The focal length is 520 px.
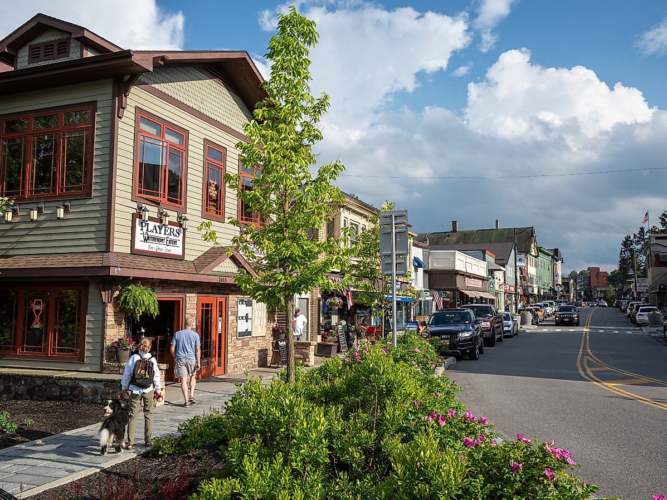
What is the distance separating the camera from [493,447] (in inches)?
161

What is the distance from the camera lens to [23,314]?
12.5 metres

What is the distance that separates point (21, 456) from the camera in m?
7.64

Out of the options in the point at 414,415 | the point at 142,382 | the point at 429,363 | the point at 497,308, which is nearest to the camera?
the point at 414,415

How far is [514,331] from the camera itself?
115ft

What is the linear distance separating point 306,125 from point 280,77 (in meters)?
0.92

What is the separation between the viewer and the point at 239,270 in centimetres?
921

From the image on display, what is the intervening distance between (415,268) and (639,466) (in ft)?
111

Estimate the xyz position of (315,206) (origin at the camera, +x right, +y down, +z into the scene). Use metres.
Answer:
(-0.31, -0.73, 8.77)

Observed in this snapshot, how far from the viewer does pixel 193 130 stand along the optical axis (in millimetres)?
14603

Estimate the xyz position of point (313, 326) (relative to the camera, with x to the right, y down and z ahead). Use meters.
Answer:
(-0.88, 3.46, 23.91)

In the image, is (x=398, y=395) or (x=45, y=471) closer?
(x=398, y=395)

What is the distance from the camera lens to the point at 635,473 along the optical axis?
701 cm

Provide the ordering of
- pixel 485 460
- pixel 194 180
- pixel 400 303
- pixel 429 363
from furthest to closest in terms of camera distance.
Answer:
pixel 400 303
pixel 194 180
pixel 429 363
pixel 485 460

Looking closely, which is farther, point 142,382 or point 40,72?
point 40,72

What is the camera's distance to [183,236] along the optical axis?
1374 centimetres

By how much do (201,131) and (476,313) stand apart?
1838 cm

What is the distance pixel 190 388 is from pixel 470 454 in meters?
8.46

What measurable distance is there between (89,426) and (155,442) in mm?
3028

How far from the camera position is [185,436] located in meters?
6.96

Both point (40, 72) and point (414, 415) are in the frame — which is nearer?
point (414, 415)

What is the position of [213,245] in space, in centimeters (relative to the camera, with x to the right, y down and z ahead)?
(-335, -13, 1470)

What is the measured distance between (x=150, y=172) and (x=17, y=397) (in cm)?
586
